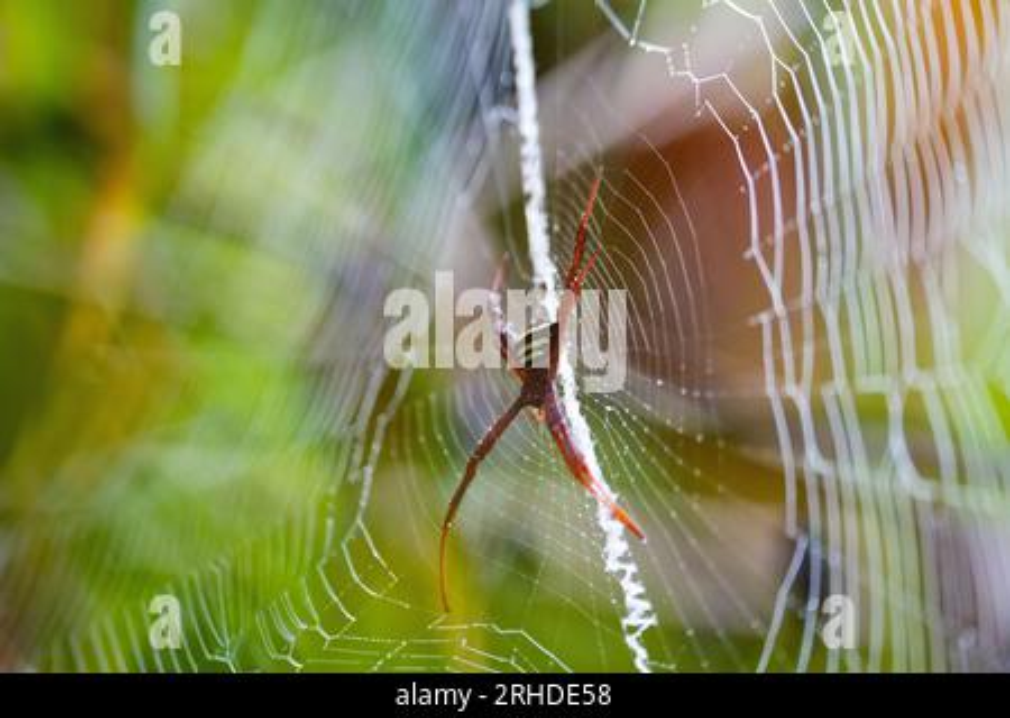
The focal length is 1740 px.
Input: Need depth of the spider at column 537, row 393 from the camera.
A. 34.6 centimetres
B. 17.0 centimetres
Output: B
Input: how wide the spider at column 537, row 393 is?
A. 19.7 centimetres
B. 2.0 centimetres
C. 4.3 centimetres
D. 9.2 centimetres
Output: B
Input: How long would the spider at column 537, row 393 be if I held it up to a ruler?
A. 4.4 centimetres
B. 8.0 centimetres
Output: A
